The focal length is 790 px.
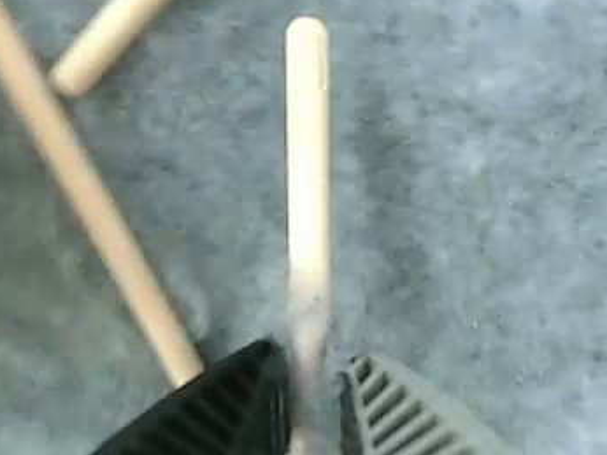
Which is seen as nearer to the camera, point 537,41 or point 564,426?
point 537,41

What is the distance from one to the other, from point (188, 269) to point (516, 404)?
0.063 meters

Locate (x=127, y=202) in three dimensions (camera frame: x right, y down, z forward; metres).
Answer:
(-0.030, -0.004, 0.135)

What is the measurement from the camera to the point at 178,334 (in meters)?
0.141

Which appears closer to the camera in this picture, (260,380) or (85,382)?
(260,380)

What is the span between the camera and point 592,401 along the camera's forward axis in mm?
139

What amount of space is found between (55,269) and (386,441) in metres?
0.070

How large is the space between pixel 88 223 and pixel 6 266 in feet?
0.068

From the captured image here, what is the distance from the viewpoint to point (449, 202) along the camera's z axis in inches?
5.00

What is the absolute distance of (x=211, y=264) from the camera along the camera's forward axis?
0.138 metres

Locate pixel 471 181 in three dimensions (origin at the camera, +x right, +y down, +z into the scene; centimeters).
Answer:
(2.7, -0.7, 12.5)

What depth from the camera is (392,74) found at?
4.71 inches

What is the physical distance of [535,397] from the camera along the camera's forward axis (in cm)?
14.0

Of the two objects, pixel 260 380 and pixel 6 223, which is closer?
pixel 260 380

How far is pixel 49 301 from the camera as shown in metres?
0.145

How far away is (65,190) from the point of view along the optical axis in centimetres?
13.5
